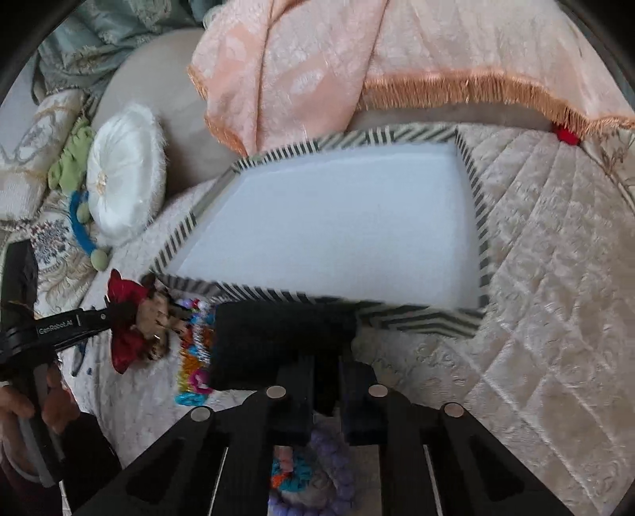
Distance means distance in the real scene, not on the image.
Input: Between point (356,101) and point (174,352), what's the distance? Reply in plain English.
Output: 41.0 centimeters
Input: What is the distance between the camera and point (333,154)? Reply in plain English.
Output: Roughly 29.1 centimeters from the viewpoint.
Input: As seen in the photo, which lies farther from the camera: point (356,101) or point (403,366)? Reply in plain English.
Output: Point (356,101), I'd say.
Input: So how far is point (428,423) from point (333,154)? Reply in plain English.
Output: Somewhere around 31.2 centimeters.
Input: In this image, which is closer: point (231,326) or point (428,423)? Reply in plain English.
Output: point (428,423)
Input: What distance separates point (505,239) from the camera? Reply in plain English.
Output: 15.0 centimeters from the camera.
